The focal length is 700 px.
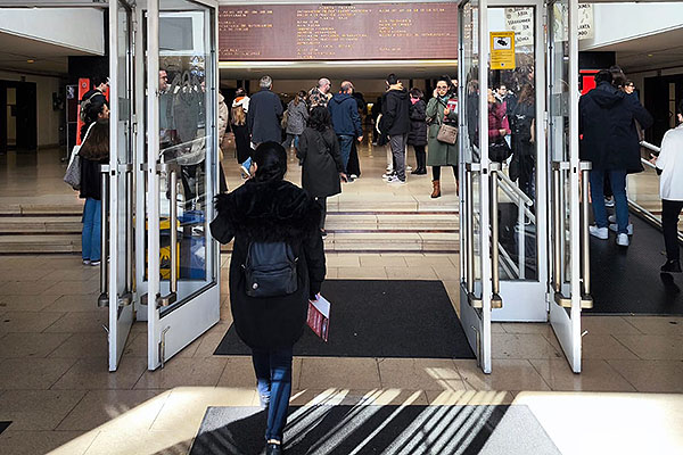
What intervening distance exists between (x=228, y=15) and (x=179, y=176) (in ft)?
29.6

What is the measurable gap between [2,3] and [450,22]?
30.8 feet

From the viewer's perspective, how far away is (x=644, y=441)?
9.38 feet

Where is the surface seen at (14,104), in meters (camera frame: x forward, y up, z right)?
(19.17, 3.41, -9.02)

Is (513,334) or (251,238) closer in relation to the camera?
(251,238)

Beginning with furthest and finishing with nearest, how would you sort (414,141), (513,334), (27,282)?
1. (414,141)
2. (27,282)
3. (513,334)

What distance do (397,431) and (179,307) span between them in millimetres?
1665

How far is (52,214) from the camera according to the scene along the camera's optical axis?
7762mm

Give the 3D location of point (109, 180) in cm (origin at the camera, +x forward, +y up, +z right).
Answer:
(383, 26, -128)

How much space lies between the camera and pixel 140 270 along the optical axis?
4676 mm

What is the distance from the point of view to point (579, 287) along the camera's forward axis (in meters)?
3.82

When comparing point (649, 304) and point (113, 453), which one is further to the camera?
point (649, 304)

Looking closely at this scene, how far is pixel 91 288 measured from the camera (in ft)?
18.5

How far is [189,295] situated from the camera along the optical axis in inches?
172

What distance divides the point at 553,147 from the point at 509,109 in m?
0.47

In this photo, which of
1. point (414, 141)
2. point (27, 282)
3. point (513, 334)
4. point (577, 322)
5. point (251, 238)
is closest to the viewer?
point (251, 238)

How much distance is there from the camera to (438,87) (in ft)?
28.2

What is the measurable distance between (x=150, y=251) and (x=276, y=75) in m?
12.6

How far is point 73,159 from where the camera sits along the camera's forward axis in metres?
6.22

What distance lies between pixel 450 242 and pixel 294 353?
136 inches

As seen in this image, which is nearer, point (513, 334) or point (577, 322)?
point (577, 322)

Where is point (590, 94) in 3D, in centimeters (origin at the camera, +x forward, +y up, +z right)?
(607, 116, 217)

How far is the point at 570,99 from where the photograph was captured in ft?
12.1
